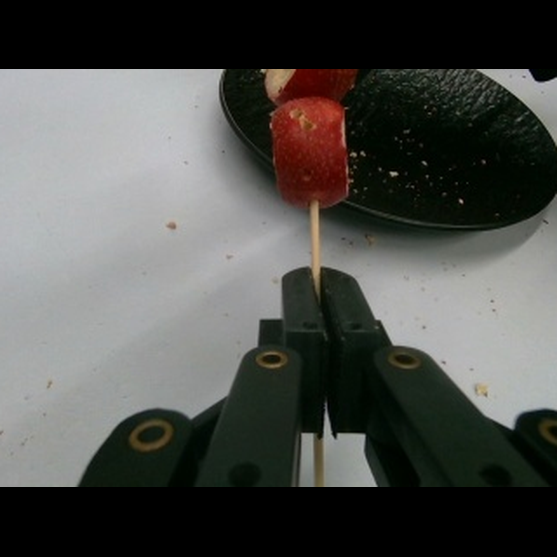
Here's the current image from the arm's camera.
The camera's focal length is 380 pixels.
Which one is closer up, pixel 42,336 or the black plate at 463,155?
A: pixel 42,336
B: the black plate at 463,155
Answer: A
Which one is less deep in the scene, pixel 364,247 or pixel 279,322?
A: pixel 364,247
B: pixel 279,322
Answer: B
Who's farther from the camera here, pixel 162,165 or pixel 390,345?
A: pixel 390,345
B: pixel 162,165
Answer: B
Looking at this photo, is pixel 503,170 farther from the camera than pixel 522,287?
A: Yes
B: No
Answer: A
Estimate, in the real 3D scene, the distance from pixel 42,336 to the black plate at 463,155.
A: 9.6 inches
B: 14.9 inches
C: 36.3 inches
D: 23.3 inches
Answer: A
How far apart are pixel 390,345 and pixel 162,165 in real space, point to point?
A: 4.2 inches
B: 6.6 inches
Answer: B
